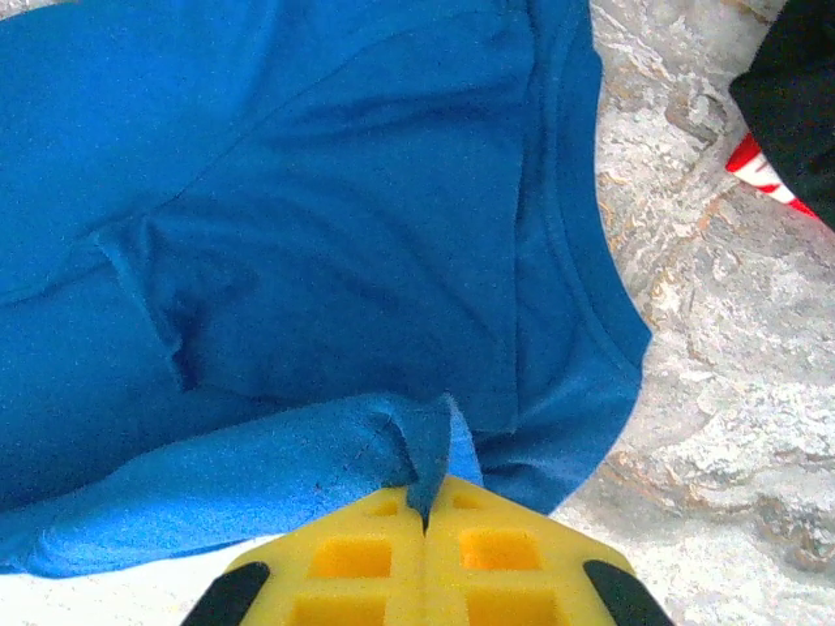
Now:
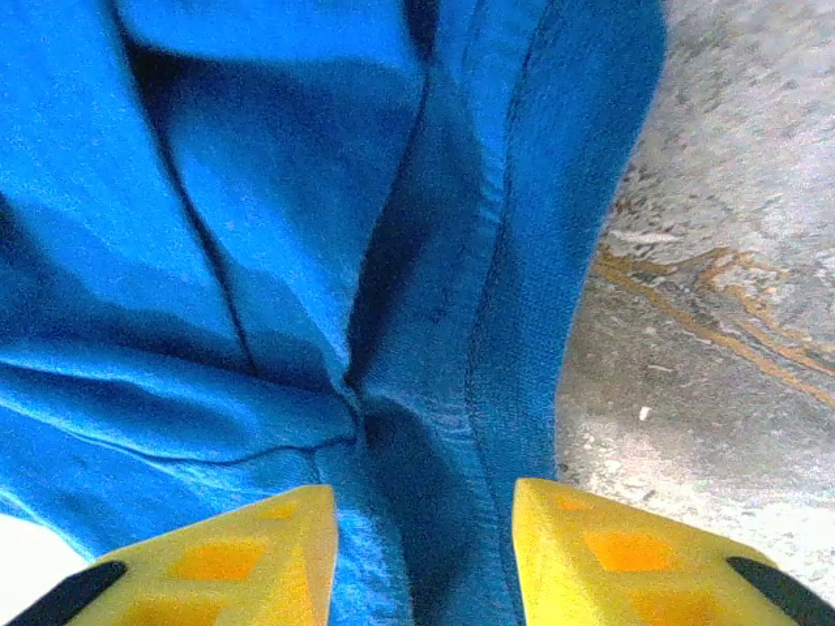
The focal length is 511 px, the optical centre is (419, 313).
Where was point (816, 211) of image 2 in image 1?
[646, 440]
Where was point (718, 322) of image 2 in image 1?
[623, 476]
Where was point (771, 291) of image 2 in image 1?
[638, 465]
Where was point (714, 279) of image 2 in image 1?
[620, 461]
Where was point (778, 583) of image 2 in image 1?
on the gripper
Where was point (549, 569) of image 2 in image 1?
on the gripper
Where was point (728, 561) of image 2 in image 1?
on the gripper
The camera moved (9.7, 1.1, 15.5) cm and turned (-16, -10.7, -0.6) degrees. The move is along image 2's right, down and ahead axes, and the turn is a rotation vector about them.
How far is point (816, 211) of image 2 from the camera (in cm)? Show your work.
Match in image 1: (646, 440)
Lens distortion: small
With the camera's turn undone = (646, 440) rotated by (16, 10.7, 0.6) degrees = (762, 303)
Disparity in y = 303 - 211 = 92 px
Pixels from centre = 303 - 313 = -10 px
Depth = (focal length * move down - pixels from centre * move ahead) / disparity = (511 * 1.1 - (-10) * 15.5) / 92 = (562.1 - (-155)) / 92 = 717.1 / 92 = 7.8 cm
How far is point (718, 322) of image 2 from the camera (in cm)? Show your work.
Match in image 1: (623, 476)
Lens distortion: small
With the camera's turn undone = (623, 476) rotated by (16, 10.7, 0.6) degrees = (729, 339)
Disparity in y = 339 - 322 = 17 px
Pixels from centre = 339 - 313 = 26 px
Depth = (focal length * move down - pixels from centre * move ahead) / disparity = (511 * 1.1 - 26 * 15.5) / 17 = (562.1 - 403) / 17 = 159.1 / 17 = 9.4 cm
